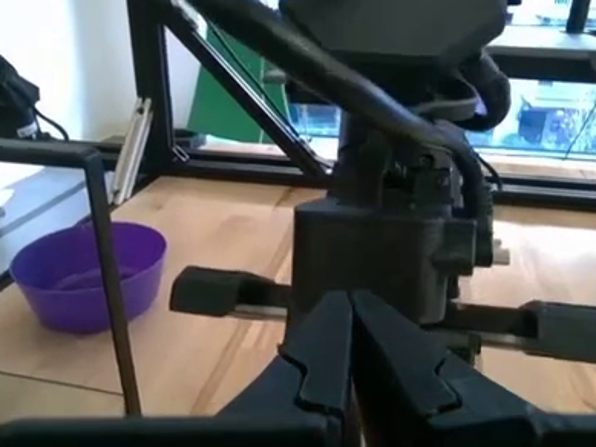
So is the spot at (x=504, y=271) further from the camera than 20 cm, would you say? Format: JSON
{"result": true}
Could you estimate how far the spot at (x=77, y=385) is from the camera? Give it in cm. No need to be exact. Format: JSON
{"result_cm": 33}
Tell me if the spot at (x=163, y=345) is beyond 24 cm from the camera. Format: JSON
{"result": true}
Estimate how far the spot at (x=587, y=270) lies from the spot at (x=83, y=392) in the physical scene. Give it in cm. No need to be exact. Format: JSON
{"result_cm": 46}
